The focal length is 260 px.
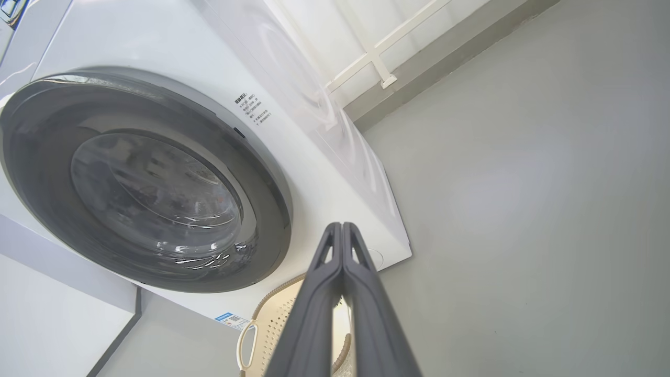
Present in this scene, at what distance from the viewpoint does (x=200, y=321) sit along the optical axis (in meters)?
0.994

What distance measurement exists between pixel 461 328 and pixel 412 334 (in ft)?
0.294

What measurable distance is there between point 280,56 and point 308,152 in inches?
8.23

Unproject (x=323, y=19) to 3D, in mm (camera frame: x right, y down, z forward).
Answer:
(-31, -649, 953)

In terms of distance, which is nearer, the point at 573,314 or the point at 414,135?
the point at 573,314

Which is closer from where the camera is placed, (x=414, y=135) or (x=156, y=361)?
(x=414, y=135)

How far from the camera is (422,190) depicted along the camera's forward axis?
69.5cm

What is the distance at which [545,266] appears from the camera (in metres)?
0.400

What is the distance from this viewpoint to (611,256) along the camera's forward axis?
35.1 cm

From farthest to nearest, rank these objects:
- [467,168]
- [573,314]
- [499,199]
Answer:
[467,168]
[499,199]
[573,314]

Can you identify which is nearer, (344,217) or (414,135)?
(344,217)

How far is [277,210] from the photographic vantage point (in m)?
0.406

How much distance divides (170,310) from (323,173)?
130.2 cm

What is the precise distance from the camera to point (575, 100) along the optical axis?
56.2 cm

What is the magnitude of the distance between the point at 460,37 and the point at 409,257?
0.908 meters

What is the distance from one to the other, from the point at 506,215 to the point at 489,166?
154 mm

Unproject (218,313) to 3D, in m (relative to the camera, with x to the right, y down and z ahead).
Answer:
(-0.308, 0.338, 0.686)

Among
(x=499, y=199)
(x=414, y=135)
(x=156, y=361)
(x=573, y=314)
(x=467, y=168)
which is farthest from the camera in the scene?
(x=156, y=361)

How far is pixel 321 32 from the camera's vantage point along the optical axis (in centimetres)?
97.8

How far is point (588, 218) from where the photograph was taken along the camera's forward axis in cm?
40.3

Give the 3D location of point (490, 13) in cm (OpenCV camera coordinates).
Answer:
(61.8, -68.4, 94.3)

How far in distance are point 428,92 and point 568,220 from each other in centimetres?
73.3

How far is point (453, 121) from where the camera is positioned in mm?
809
